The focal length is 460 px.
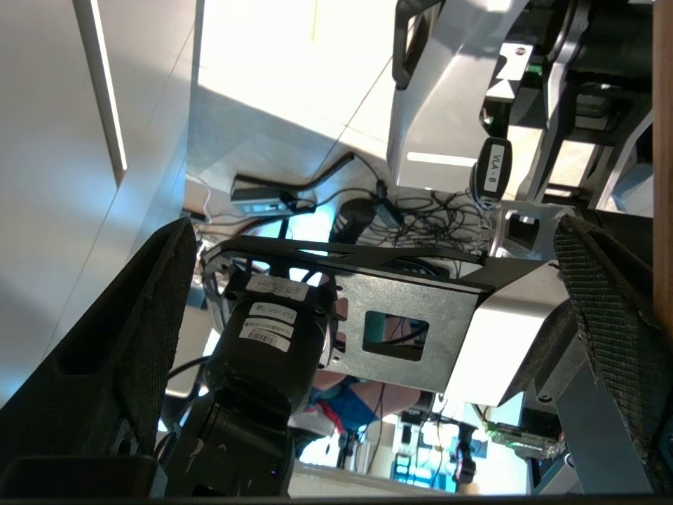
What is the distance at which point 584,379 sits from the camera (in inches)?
14.12

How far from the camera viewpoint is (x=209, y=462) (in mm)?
292

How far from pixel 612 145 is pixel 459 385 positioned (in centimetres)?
46.3

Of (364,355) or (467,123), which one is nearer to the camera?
(364,355)

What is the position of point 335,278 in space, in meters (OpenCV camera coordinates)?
(-0.002, 0.020, 0.361)

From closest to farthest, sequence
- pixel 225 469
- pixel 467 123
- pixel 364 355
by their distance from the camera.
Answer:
pixel 225 469
pixel 364 355
pixel 467 123

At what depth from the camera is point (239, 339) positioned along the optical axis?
1.124ft

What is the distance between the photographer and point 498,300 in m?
0.334

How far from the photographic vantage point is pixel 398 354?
40.8 centimetres

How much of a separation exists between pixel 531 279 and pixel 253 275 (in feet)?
0.728

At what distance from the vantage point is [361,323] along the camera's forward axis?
0.393 meters

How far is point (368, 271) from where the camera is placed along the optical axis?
1.147ft

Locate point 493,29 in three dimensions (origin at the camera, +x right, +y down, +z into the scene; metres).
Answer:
(0.183, -0.262, 0.529)

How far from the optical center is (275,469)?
1.003ft

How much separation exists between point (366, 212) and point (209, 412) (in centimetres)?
119.8

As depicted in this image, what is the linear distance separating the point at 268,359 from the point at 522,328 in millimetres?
193

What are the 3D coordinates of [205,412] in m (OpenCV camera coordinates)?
(-0.091, 0.110, 0.307)

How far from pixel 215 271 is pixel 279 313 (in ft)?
0.242

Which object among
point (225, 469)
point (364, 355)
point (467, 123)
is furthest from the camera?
point (467, 123)

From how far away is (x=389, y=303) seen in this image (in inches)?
14.36

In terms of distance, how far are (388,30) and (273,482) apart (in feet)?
2.776

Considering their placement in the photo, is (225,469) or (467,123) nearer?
(225,469)
